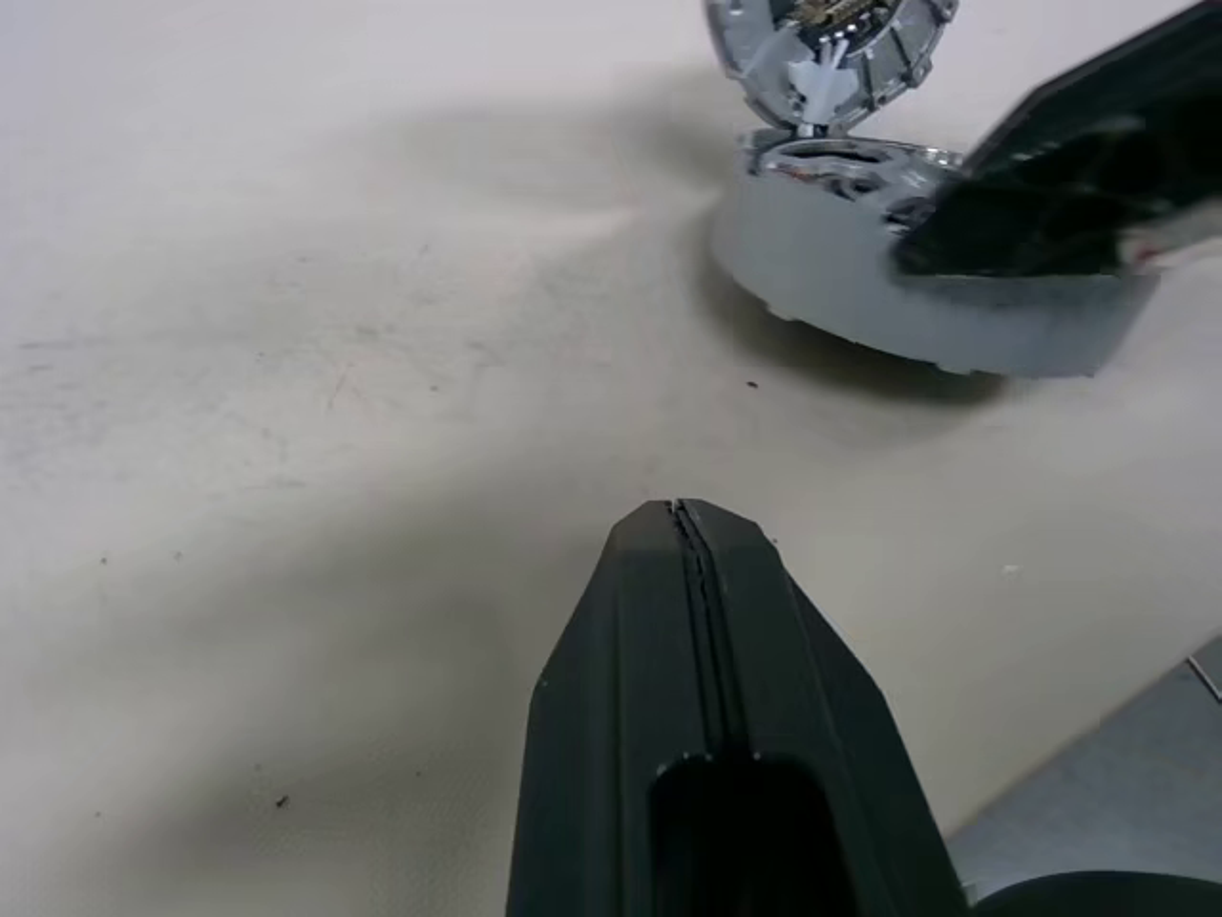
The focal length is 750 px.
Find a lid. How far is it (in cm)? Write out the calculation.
Location: (816, 65)
Edge pixels: (724, 67), (928, 67)
Size in the image = 928 - 724 = 204 px
Physical size ~ 5.0 cm
Distance = focal length * physical size / size in the image = 750 * 5.0 / 204 = 18.4 cm
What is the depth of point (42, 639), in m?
0.117
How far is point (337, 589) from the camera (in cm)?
12.6
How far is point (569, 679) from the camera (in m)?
0.068
